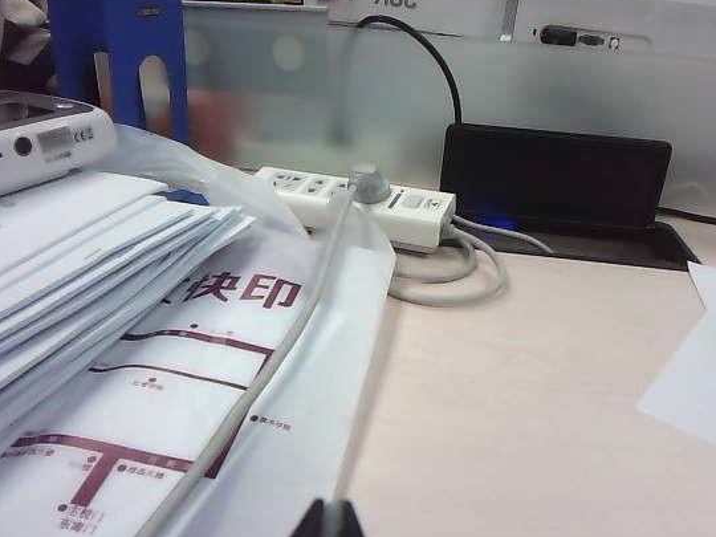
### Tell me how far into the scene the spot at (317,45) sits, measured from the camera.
around 64.0cm

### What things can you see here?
Papers, a printed plastic bag, a power strip, cables, a black open case-like object, a blue object and a desk.

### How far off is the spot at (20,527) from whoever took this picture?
around 25.0cm

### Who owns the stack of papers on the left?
The photo can't tell me that.

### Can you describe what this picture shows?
It shows a light-coloured desk with a pile of papers and a plastic bag printed with a map on the left, and a plugged-in power strip and a black object towards the back.

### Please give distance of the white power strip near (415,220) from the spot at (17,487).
around 34.1cm

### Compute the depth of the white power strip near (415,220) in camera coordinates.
around 51.2cm

